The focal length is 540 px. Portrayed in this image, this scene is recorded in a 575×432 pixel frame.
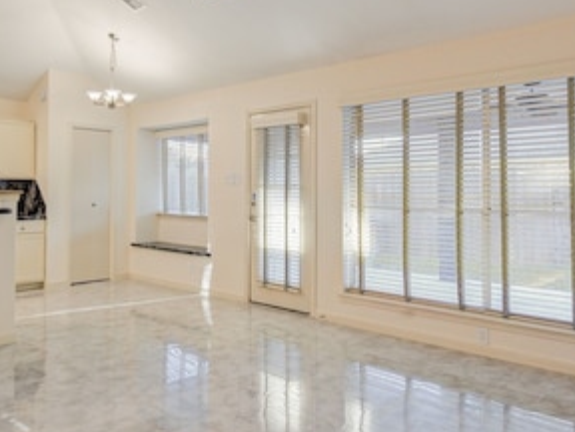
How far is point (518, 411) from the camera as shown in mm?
3481

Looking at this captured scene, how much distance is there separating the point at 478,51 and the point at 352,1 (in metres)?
1.08

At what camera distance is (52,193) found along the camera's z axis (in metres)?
6.72

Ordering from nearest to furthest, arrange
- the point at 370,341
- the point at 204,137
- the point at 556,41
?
the point at 556,41, the point at 370,341, the point at 204,137

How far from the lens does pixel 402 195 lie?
5.00 m

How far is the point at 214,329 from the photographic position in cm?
511

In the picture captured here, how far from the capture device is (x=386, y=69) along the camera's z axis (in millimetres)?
4969

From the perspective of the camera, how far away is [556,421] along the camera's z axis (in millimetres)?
3362

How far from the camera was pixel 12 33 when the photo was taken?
567 cm

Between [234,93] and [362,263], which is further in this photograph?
[234,93]

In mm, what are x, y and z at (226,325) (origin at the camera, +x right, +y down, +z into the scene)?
(-620, 1038, 5276)

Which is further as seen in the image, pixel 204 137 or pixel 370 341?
pixel 204 137

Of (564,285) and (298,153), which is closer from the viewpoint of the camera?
(564,285)

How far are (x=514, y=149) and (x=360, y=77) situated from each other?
1.52 metres

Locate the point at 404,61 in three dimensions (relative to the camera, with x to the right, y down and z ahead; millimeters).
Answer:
(1001, -1381, 4846)

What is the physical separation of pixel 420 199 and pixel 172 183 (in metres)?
4.12

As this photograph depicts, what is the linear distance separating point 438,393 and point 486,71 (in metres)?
2.46

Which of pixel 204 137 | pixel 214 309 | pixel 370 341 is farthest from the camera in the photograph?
pixel 204 137

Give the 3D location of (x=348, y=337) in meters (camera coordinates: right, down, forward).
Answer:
(0.51, 1.06, 5.01)

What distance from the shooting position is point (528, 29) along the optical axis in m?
4.21

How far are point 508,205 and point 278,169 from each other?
2.37m

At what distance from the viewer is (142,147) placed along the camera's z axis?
762 centimetres

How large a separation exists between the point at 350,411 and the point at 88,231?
16.5 ft
